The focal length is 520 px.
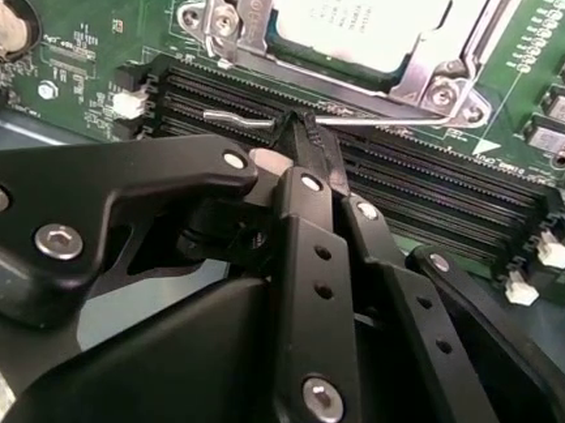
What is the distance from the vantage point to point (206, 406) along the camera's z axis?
0.066 meters

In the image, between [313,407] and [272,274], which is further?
[272,274]

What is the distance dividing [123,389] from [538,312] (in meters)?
0.181

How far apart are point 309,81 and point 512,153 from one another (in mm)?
70

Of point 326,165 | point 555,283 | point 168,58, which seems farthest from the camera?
point 555,283

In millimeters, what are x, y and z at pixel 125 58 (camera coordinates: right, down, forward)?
(-55, -54, 178)

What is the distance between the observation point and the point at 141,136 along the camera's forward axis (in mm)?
179

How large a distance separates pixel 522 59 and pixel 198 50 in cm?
10.0

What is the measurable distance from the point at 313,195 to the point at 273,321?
0.150 feet

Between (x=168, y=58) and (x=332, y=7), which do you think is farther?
(x=168, y=58)

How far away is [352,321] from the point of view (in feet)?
0.272

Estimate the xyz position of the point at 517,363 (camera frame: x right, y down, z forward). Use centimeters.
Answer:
(4.5, 2.9, 10.2)

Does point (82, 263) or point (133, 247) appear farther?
point (133, 247)

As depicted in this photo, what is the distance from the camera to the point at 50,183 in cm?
8.2

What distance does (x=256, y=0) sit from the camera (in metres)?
0.148

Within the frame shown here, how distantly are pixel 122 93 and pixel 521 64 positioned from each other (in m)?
0.125

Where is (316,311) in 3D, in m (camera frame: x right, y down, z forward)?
(0.005, 0.015, 0.080)

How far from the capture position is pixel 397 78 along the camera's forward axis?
15.4 cm

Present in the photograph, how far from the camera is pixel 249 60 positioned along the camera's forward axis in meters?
0.164

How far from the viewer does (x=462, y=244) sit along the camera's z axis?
19.3 cm

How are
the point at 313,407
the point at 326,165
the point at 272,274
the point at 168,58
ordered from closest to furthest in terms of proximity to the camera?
the point at 313,407 → the point at 272,274 → the point at 326,165 → the point at 168,58

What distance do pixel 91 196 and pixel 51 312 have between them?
0.021 meters

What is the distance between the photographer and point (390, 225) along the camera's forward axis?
196mm
